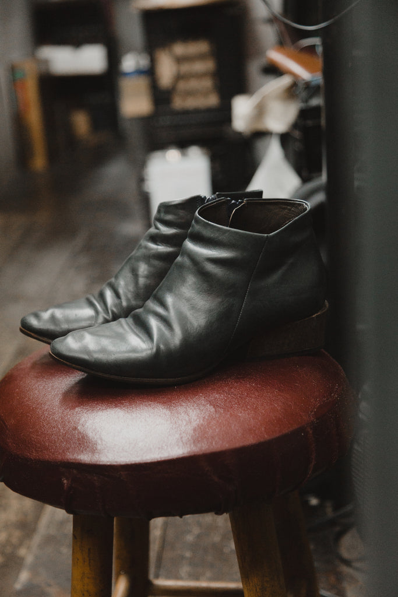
1. How big is the boot sole at (254, 348) along its longest side in inches? Roughly is fine. Return JSON.
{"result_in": 10}
2. The boot opening at (255, 215) length in inches? Roughly is fine. Return JSON.
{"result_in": 4}
3. Can you tell how far the boot toe at (58, 320) is from the camera in inches? Roughly is fine. Return JSON.
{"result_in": 38}
